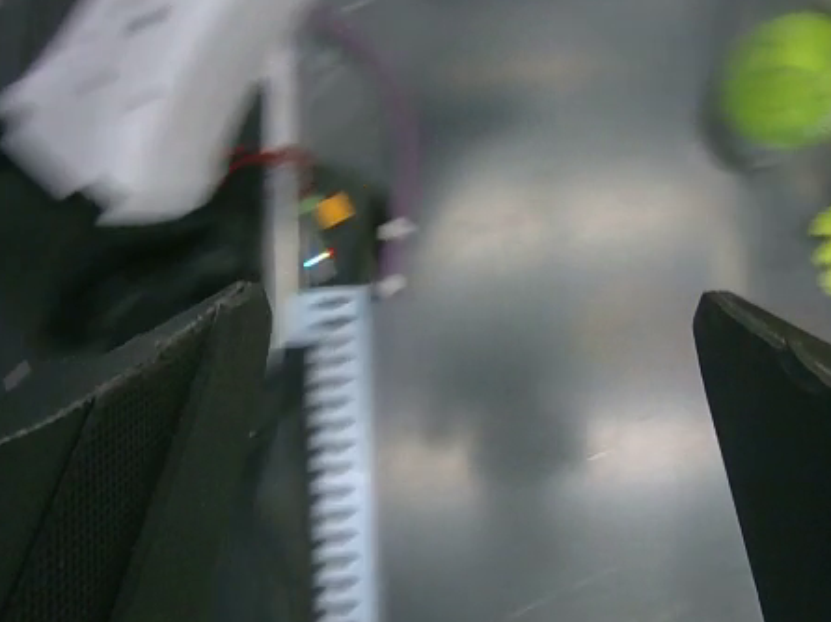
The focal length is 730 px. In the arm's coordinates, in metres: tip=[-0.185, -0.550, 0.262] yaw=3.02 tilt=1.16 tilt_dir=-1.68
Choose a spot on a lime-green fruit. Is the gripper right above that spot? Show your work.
Lime-green fruit: pixel (798, 75)
Going straight down, the gripper lands at: (497, 383)
Error right in the picture ≈ 0.165 m
Error up in the picture ≈ 0.161 m
Picture right, in the arm's axes = (cos(yaw), sin(yaw)) = (cos(3.02), sin(3.02)) = (-0.993, 0.121)
Picture up, in the arm's axes = (-sin(yaw), cos(yaw)) = (-0.121, -0.993)
Move = error right × picture right + error up × picture up = 0.165 × (-0.993, 0.121) + 0.161 × (-0.121, -0.993) = (-0.183, -0.140) m
Goal = tip + move = (-0.185, -0.550) + (-0.183, -0.140) = (-0.368, -0.690) m
Distance to move = √((-0.183)² + (-0.140)²) = 0.230 m
Lined up (within 0.02 m)? 0.230 ≥ 0.02, so no
